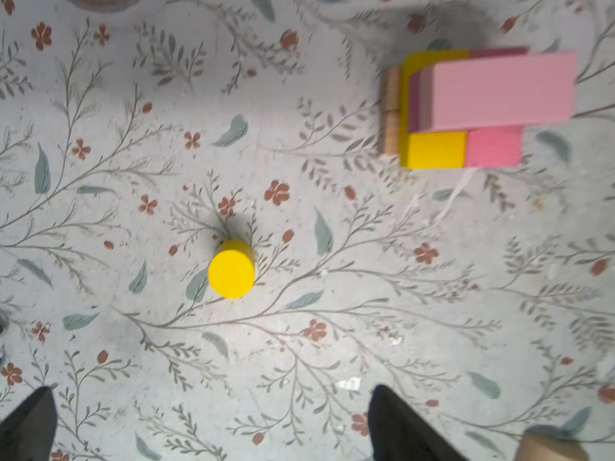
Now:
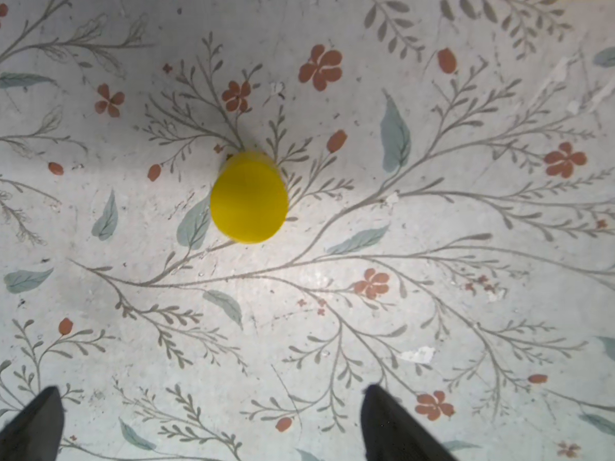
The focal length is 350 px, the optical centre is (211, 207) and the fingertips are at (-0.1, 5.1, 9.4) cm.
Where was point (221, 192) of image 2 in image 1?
[216, 265]
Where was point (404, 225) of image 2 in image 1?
[333, 291]
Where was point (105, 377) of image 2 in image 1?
[128, 397]
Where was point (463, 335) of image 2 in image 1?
[378, 369]
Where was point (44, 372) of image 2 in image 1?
[82, 393]
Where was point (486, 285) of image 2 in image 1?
[389, 333]
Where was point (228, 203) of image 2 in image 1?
[220, 272]
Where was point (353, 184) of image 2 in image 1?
[299, 263]
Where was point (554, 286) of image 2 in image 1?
[432, 335]
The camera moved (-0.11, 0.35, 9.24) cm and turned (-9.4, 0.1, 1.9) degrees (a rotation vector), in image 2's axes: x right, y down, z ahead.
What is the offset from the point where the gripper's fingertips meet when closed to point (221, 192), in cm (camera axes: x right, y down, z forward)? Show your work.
Match in image 1: (216, 265)
Lens distortion: small, but non-square pixels can throw off triangulation
Estimated depth ≈ 13.3 cm
Right of the camera = (x - centre x) · depth / focal length = (221 - 211) · 13.3 / 350 = 0.4 cm
Down from the camera = (y - centre y) · depth / focal length = (192 - 207) · 13.3 / 350 = -0.6 cm
From the fingertips = (right, down, depth) - fingertips = (0.4, -0.6, 13.3) - (-0.1, 5.1, 9.4) = (0.5, -5.7, 3.9) cm
Would the fingertips close on that exact spot? no
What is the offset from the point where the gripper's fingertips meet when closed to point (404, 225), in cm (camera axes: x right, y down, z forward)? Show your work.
Match in image 1: (333, 291)
Lens distortion: small
Corrected for the turn = (333, 291) rotated by (9.4, -0.1, -1.9) degrees = (331, 228)
Parallax in x = 331 - 404 = -73 px
Pixels from centre = 331 - 211 = 120 px
Depth = (focal length · move right - pixels from centre · move ahead) / parallax = (350 · (-0.11) - 120 · 9.24) / (-73) = (-38.5 - 1108.8) / (-73) = -1147.3 / (-73) = 15.7 cm
Right of the camera = (x - centre x) · depth / focal length = (404 - 211) · 15.7 / 350 = 8.7 cm
Down from the camera = (y - centre y) · depth / focal length = (225 - 207) · 15.7 / 350 = 0.8 cm
From the fingertips = (right, down, depth) - fingertips = (8.7, 0.8, 15.7) - (-0.1, 5.1, 9.4) = (8.8, -4.3, 6.3) cm
Would the fingertips close on that exact spot? no
